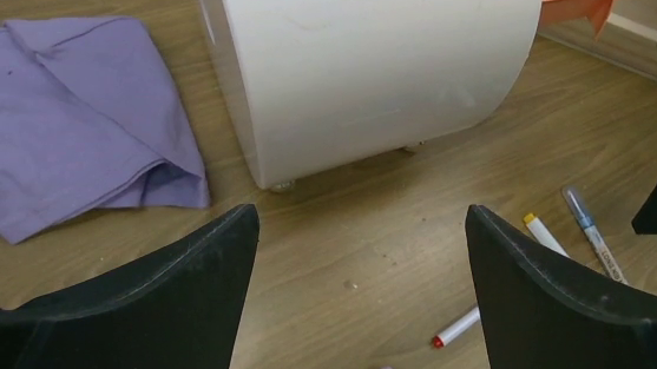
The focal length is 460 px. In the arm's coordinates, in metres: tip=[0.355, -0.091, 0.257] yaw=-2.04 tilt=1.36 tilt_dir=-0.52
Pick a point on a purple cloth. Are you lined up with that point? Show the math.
Purple cloth: at (96, 129)
Spot straight below the gripper: (312, 323)
Gap right in the picture ~ -0.174 m
Gap up in the picture ~ 0.129 m
Picture right, in the arm's axes = (cos(yaw), sin(yaw)) = (cos(-2.04), sin(-2.04)) = (-0.452, -0.892)
Picture up, in the arm's axes = (-sin(yaw), cos(yaw)) = (0.892, -0.452)
Move = gap right * picture right + gap up * picture up = -0.174 * (-0.452, -0.892) + 0.129 * (0.892, -0.452) = (0.194, 0.097) m
Target = tip + move = (0.355, -0.091) + (0.194, 0.097) = (0.549, 0.006) m
Distance to move = sqrt(0.194**2 + 0.097**2) = 0.217 m
Lined up (within 0.02 m)? 0.217 >= 0.02, so no
